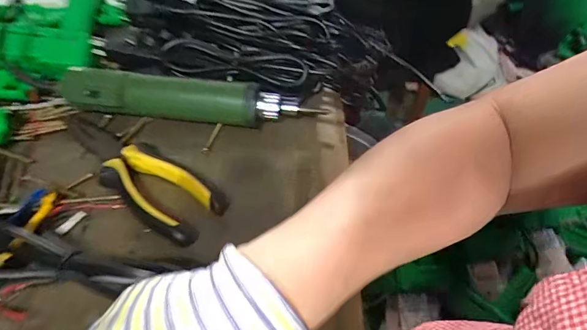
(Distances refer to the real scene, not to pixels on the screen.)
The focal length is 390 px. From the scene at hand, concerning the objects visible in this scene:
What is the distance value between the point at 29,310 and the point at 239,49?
0.995ft

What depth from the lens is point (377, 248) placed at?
0.204 meters

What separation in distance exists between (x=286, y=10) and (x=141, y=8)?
163mm

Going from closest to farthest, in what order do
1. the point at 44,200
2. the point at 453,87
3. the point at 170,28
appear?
the point at 44,200, the point at 170,28, the point at 453,87

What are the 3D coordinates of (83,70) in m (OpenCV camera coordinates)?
(-0.191, -0.085, 0.352)

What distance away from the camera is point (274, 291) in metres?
0.173

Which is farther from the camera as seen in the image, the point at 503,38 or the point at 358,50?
the point at 503,38

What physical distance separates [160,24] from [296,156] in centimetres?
23.3

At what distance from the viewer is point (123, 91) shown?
34.5 centimetres

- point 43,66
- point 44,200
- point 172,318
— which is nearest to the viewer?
point 172,318

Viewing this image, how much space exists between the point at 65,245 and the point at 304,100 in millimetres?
253

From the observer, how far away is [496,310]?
2.499ft

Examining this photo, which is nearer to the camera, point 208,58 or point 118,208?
point 118,208

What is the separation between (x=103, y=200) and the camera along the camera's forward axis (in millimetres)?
311

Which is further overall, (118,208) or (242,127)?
(242,127)

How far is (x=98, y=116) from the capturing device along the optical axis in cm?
37.6

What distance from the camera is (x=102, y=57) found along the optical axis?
42.2 centimetres

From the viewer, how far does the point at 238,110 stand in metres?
0.358

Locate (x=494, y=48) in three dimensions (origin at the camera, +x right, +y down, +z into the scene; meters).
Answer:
(0.936, -0.544, 1.811)

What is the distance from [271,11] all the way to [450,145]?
0.273 meters

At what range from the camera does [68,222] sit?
0.296 metres

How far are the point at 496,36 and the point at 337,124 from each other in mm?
1788

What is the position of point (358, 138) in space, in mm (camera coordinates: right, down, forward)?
(89, -37, 532)
